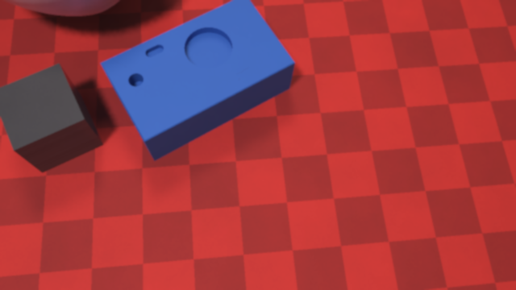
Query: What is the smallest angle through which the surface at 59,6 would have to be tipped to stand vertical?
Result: 23 degrees.
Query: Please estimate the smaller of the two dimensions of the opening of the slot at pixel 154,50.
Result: 0.005 metres.
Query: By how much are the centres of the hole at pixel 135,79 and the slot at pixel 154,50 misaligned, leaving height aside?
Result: 0.019 metres.
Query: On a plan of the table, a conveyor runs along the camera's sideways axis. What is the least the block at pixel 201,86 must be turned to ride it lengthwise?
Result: 31 degrees.
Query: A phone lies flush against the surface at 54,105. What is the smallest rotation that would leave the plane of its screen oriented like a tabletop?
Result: 0 degrees.
